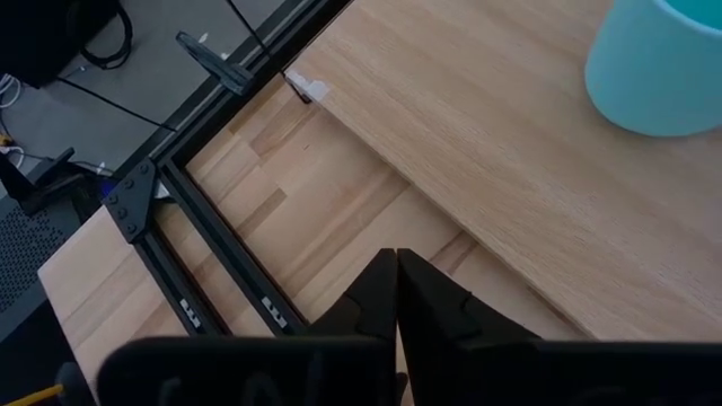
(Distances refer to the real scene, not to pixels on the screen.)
Measured point to point, pixel column 248, row 72 and pixel column 579, row 55 are 0.9ft apart.
The camera's distance to pixel column 65, row 109 comes out to 5.5ft.
The real-world distance between pixel column 247, row 44 and pixel column 65, row 109 is approximately 3.1ft.
In camera coordinates, pixel column 81, row 131 has a depth of 5.3ft.
